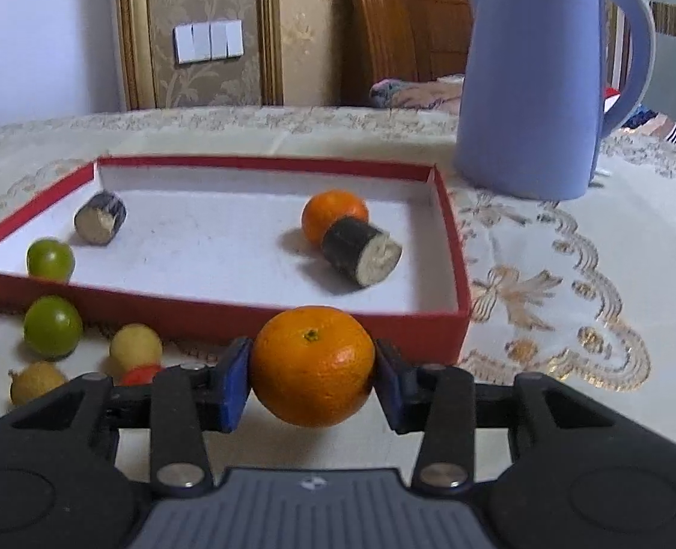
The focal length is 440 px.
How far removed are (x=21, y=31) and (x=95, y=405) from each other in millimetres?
1074

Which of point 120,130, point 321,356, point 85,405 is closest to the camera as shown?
point 85,405

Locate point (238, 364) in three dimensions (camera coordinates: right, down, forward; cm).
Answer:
(-2.7, 2.4, 11.7)

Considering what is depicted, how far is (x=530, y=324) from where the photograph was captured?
0.773 feet

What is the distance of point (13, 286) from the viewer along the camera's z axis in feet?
0.708

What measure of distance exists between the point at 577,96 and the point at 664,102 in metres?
3.282

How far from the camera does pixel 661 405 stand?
0.177 m

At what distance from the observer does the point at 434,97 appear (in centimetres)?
106.9

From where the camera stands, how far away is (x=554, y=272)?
0.278 meters

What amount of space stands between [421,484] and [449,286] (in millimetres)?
196

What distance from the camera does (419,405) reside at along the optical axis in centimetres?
9.7

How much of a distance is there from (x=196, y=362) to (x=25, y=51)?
0.983 metres

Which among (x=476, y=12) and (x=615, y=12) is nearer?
(x=476, y=12)

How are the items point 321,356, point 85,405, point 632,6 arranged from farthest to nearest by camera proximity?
point 632,6 → point 321,356 → point 85,405

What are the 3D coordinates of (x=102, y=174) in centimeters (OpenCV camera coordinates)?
(-22.2, -9.2, 37.4)

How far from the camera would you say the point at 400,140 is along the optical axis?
515mm

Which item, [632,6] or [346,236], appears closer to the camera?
[346,236]

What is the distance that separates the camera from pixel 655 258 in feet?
0.955

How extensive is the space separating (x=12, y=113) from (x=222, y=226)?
86.7 cm

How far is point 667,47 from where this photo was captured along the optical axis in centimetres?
229.6

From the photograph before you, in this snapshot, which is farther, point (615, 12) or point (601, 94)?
point (615, 12)

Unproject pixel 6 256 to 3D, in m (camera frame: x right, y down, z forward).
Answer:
(-0.245, -0.008, 0.266)

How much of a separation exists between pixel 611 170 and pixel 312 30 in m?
0.951
